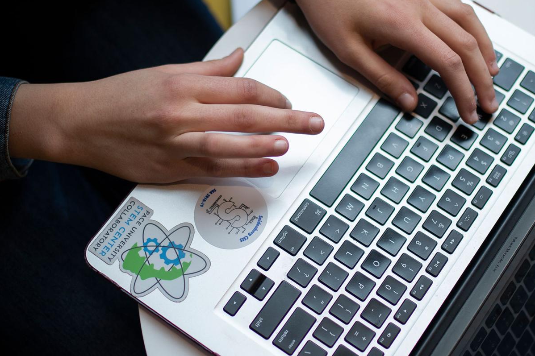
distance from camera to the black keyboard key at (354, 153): 0.55 metres.
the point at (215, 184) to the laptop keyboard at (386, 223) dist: 0.12 metres.
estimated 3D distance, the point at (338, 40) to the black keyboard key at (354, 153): 0.08 metres.
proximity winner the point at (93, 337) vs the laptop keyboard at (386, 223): The laptop keyboard at (386, 223).
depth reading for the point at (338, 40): 0.56 metres.
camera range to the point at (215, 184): 0.54 metres.
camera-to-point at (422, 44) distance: 0.55 metres.
